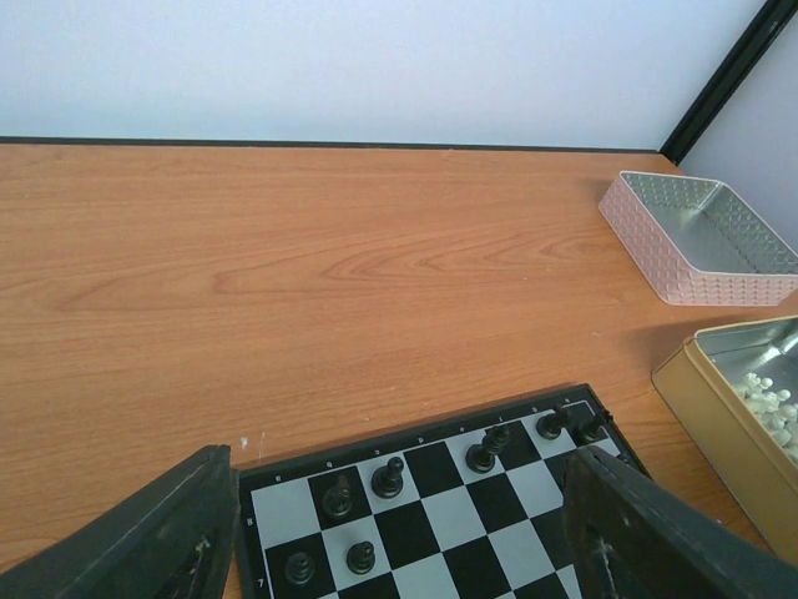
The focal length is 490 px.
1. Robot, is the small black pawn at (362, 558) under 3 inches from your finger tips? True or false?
false
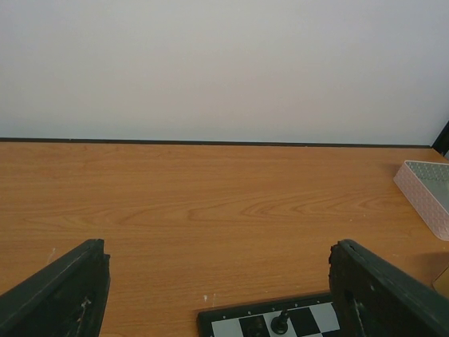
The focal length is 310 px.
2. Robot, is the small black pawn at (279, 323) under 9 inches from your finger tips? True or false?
false
